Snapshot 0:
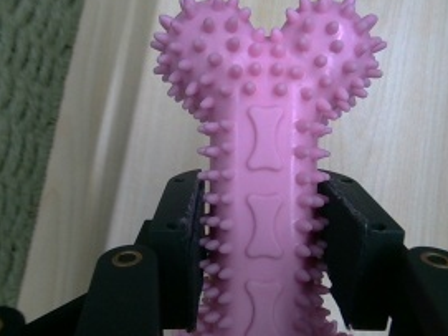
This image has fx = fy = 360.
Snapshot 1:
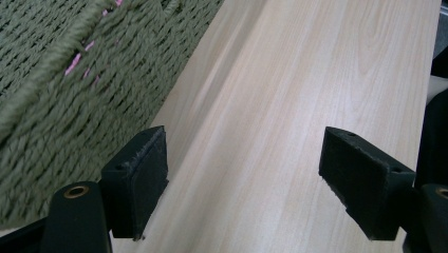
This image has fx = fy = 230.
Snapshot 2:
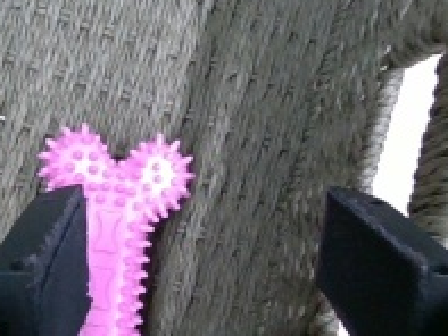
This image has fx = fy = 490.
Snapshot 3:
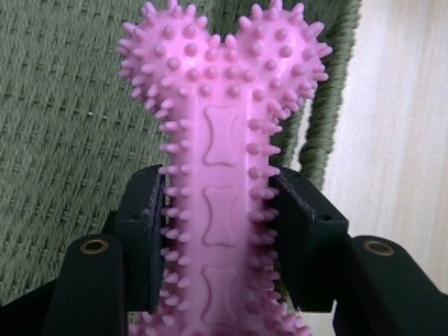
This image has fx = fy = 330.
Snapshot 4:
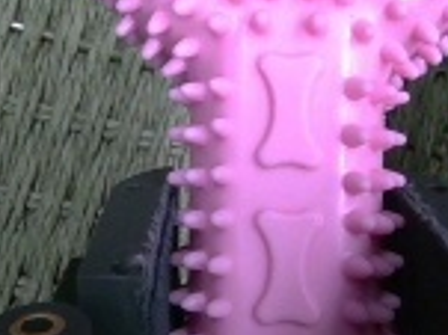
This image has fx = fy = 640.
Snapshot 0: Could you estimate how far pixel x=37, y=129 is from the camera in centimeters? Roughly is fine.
About 19 centimetres.

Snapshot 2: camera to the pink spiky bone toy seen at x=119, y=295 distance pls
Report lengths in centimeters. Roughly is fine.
Around 17 centimetres.

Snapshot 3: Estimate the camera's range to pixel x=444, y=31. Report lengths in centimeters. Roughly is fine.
Its depth is about 28 centimetres.

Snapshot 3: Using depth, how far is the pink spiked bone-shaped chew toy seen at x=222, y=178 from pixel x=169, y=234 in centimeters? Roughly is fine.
Around 2 centimetres, point to point.

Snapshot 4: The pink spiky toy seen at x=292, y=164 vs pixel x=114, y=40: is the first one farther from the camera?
No

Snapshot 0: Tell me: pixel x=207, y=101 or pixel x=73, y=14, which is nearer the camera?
The nearer one is pixel x=207, y=101.

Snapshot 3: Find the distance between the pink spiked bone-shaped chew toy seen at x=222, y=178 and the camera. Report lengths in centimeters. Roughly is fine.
7 centimetres, roughly.

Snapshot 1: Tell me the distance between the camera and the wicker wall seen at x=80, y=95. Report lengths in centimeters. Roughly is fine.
Its depth is about 11 centimetres.

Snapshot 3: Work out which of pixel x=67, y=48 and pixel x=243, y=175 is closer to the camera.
Pixel x=243, y=175 is the nearer one.

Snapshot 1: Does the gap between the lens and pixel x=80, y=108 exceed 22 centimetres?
No

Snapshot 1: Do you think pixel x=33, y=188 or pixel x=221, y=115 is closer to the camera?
Pixel x=33, y=188.

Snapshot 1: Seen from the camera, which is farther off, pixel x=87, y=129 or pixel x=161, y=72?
Looks like pixel x=161, y=72.

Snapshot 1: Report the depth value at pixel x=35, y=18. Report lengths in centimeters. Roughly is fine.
About 23 centimetres.

